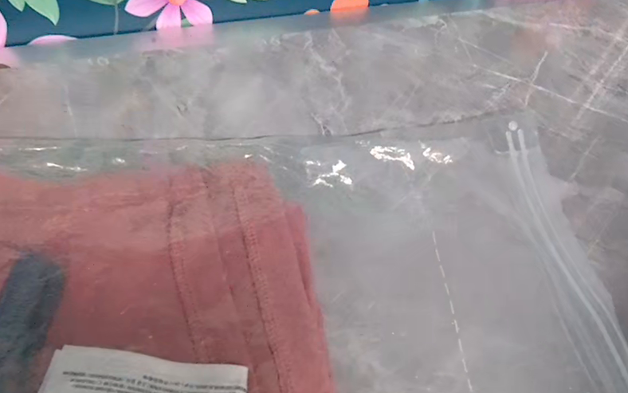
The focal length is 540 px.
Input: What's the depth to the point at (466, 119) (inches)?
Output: The camera sees the point at (466, 119) at a depth of 14.1 inches.
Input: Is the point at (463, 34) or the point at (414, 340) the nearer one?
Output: The nearer to the camera, of the point at (463, 34) and the point at (414, 340), is the point at (414, 340).
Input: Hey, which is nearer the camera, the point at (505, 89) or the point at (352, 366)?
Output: Comparing the point at (505, 89) with the point at (352, 366), the nearer to the camera is the point at (352, 366).
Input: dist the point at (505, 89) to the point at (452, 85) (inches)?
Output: The distance from the point at (505, 89) to the point at (452, 85) is 1.6 inches.
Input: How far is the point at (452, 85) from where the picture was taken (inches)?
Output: The camera sees the point at (452, 85) at a depth of 14.9 inches.
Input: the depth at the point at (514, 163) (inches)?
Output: The distance from the camera to the point at (514, 163) is 13.4 inches.
